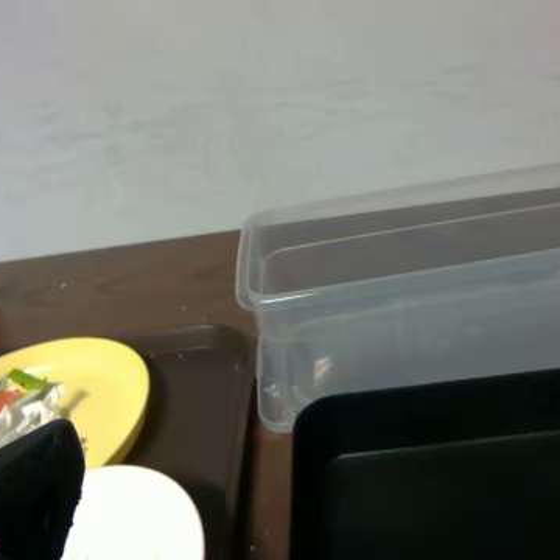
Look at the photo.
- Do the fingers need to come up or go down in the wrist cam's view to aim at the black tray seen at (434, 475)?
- Move down in the image.
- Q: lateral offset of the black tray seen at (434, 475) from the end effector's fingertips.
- 0.064 m right.
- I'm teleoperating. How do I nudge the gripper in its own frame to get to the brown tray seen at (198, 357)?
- The gripper should go 0.101 m left, 0.157 m down and 0.273 m forward.
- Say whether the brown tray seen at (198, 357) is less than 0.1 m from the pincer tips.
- no
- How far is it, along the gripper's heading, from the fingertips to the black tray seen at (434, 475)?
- Roughly 0.142 m ahead of the tips.
